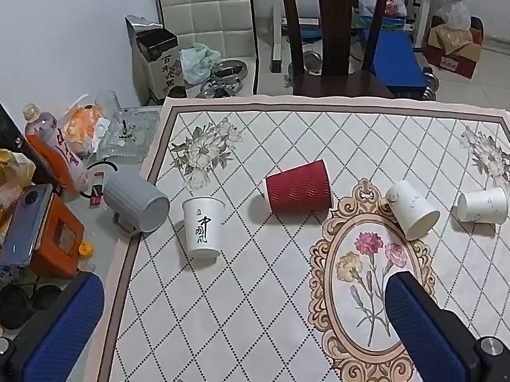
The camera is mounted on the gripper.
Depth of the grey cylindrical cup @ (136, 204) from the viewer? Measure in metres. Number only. 0.548
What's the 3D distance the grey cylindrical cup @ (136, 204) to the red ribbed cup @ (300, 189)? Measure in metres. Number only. 0.271
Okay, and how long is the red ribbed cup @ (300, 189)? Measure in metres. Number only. 0.105
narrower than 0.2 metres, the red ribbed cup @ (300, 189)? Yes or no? Yes.
